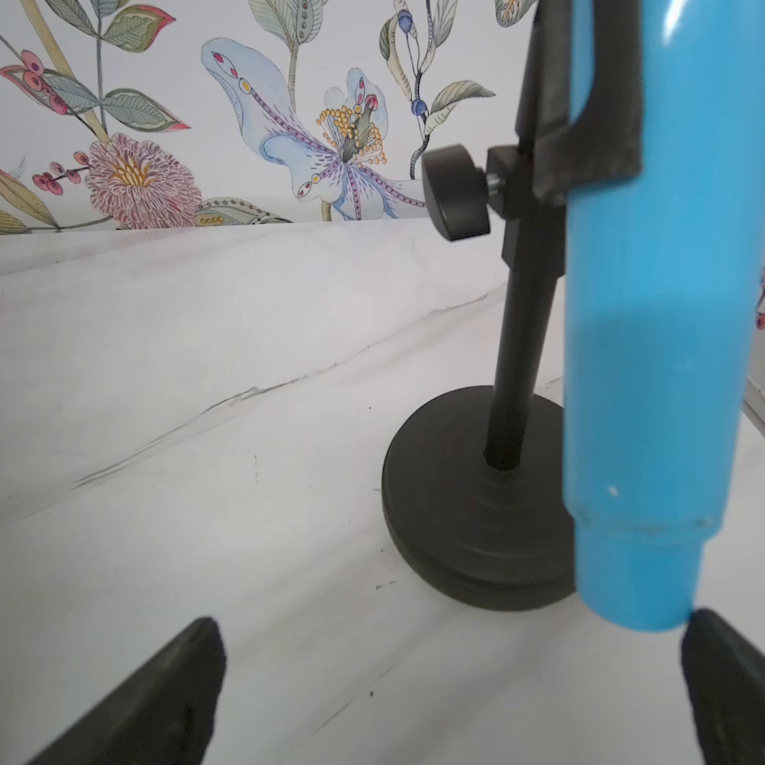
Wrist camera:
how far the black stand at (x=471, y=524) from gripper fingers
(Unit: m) roughly 0.099 m
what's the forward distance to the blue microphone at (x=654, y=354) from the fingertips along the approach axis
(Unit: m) Around 0.010 m to go.
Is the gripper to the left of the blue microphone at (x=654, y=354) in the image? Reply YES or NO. YES
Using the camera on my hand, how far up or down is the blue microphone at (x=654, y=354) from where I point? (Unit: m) Jog 0.058 m up.
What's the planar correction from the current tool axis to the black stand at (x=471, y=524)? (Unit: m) Go 0.010 m right and 0.046 m down.
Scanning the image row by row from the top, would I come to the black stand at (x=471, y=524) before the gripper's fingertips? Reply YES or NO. YES.
